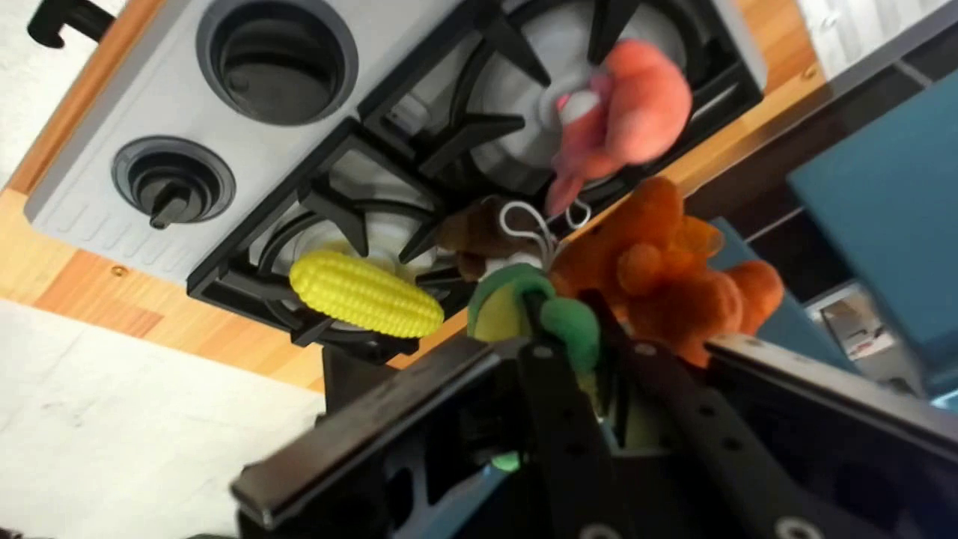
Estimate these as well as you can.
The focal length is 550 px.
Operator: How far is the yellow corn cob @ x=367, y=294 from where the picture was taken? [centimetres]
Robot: about 28.5 centimetres
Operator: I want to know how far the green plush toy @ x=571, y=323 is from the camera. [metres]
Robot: about 0.140 metres
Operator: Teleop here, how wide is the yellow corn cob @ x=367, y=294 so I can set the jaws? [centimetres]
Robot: about 3.4 centimetres
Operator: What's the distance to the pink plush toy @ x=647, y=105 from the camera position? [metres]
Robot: about 0.206 metres
